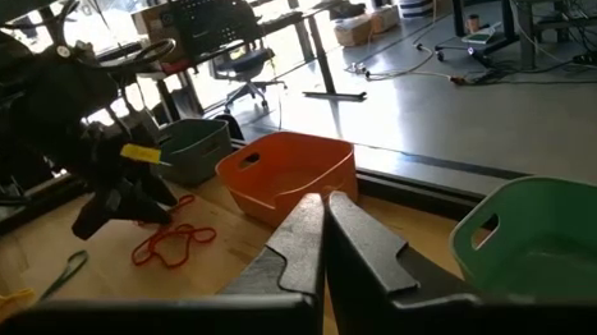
the green basket @ 586,242 relative to gripper:
right: 0.19 m, down: 0.10 m, forward: 0.14 m
the orange basket @ 290,165 depth along approach from the gripper tips:
0.38 m
left/right shift for the orange basket @ 290,165:
left: 0.01 m
